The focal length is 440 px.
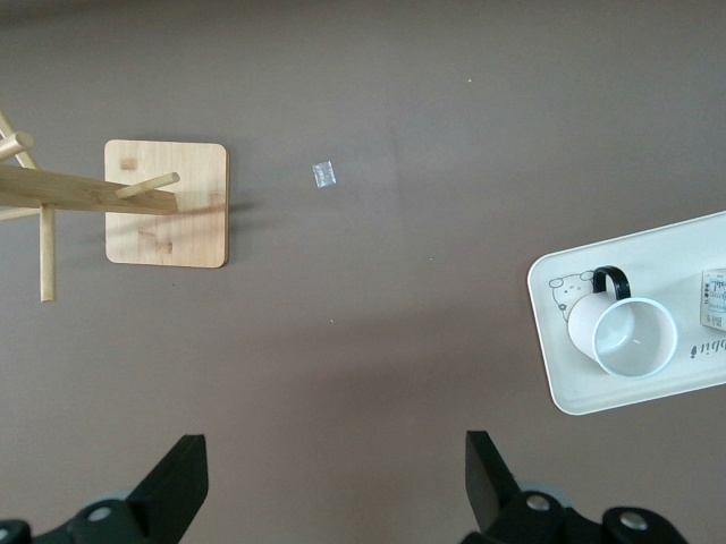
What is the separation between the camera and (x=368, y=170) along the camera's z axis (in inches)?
22.22

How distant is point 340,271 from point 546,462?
1.245 feet

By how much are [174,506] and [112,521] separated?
26 millimetres

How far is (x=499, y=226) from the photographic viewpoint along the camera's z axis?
0.565 m

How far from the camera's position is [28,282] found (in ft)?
1.956

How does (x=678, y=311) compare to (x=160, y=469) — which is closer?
(x=160, y=469)

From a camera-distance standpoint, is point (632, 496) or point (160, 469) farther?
point (632, 496)

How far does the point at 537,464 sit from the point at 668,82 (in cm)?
51.9

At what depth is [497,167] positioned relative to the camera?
21.96 inches

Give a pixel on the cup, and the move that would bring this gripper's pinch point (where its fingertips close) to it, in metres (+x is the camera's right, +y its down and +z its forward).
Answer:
(630,334), offset (0.356, 0.014, 0.407)

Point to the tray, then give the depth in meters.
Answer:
[554,380], 0.578 meters

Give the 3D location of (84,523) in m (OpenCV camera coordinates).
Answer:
(-0.065, 0.057, 0.100)

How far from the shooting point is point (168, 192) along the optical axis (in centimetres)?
55.8

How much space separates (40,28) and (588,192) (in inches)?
28.89

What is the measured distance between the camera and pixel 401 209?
0.567m

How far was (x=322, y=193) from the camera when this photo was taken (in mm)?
569

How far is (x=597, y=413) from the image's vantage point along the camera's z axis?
58.3 centimetres

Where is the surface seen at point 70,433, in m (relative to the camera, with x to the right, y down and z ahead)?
(-0.417, 0.221, 0.614)
